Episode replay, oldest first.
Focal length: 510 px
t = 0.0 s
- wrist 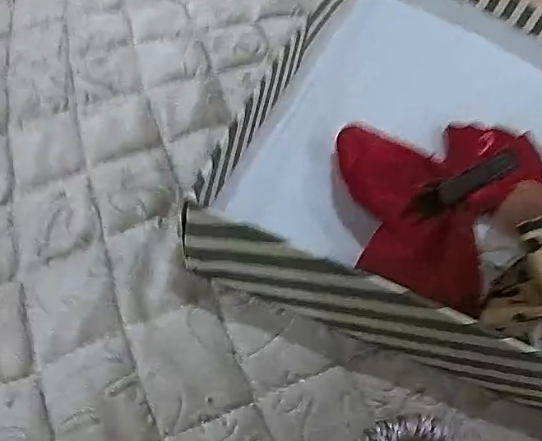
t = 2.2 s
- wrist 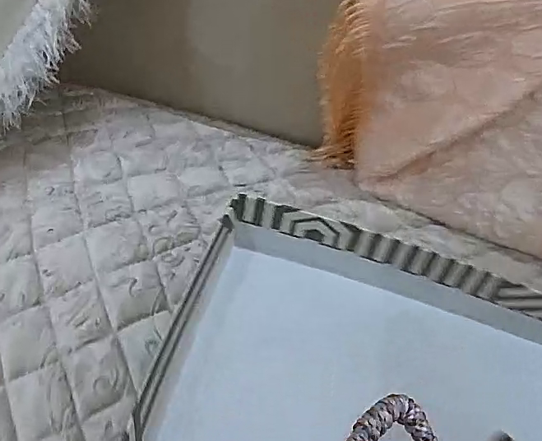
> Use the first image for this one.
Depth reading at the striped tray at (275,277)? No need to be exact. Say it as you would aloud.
Fourteen centimetres.
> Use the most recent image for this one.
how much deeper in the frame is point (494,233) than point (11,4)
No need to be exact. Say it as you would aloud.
Seven centimetres.
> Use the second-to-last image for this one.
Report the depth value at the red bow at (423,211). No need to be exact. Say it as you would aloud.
Seventeen centimetres.
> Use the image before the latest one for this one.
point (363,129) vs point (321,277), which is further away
Point (363,129).
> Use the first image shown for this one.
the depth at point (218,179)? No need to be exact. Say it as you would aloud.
Fifteen centimetres.
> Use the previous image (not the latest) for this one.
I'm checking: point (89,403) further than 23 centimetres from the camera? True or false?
False.
